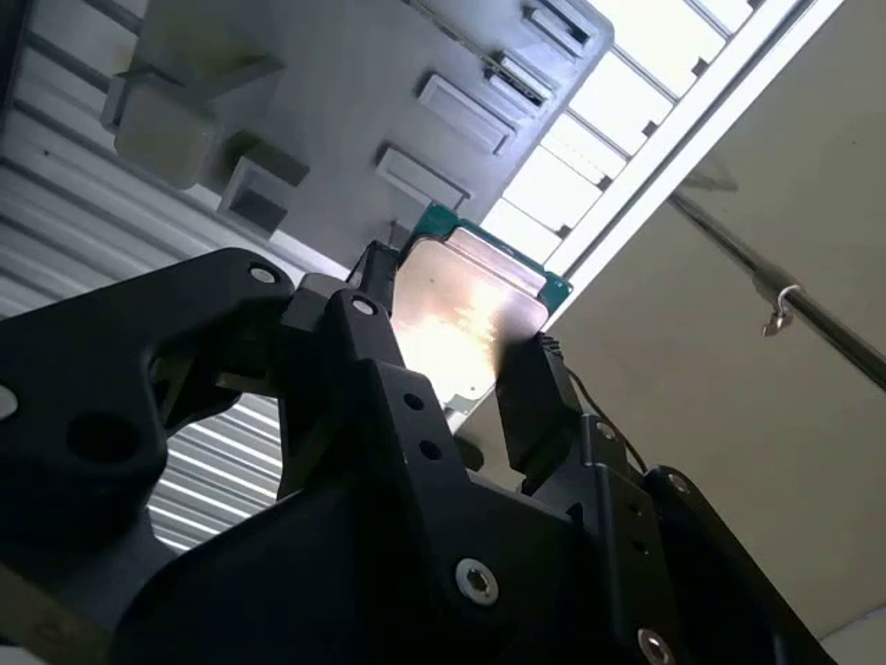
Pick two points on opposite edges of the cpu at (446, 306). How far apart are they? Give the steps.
Actual span ≈ 3.6 cm
Edges: (393, 273), (504, 344)
Apparent span = √((504 − 393)² + (344 − 273)²) = 132 px
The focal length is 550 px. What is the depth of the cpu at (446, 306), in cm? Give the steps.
Distance from the camera = focal length × actual span / apparent span = 550 × 3.6 / 132 = 15.0 cm
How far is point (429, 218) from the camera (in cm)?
13.4
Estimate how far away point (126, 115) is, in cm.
18.6
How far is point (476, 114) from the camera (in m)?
0.31
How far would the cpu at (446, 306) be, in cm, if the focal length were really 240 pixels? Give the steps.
Distance from the camera = focal length × actual span / apparent span = 240 × 3.6 / 132 = 6.5 cm
